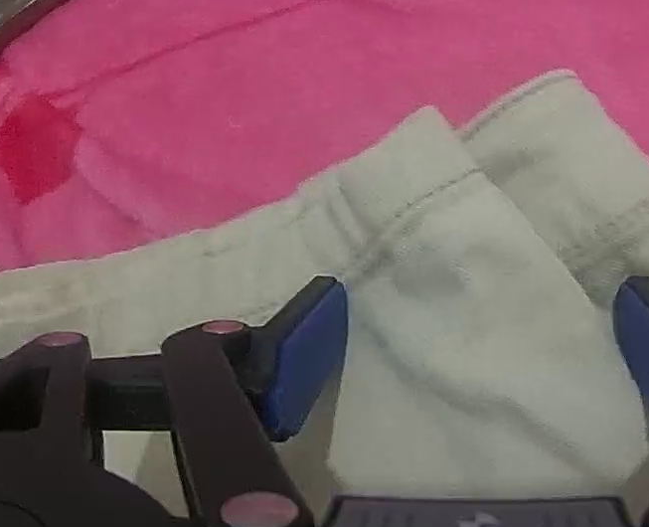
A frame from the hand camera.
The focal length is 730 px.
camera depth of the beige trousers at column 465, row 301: 132 millimeters
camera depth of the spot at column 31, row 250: 235 millimeters
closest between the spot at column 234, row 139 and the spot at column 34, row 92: the spot at column 234, row 139
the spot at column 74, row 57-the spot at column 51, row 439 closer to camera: the spot at column 51, row 439
